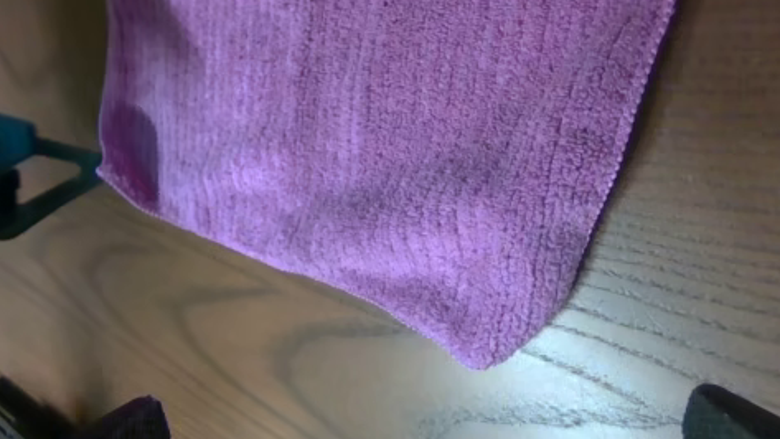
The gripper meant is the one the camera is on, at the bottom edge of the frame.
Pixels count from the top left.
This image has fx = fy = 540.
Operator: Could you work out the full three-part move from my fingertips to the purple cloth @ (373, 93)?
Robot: 1.8 cm left, then 3.4 cm up, then 15.3 cm forward.
